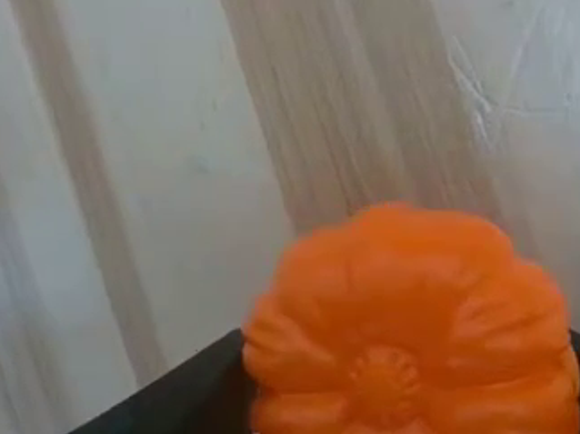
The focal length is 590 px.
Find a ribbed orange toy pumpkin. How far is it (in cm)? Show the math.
Position in the image: (392, 368)
Edges: (251, 406), (570, 343)
Apparent span = √((570 − 251)² + (406 − 343)²) = 325 px
Real span ≈ 4.7 cm
Distance = focal length × real span ÷ apparent span = 590 × 4.7 ÷ 325 = 8.5 cm
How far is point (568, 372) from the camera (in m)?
0.083
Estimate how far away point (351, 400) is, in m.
0.083
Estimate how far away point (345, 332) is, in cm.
8.3
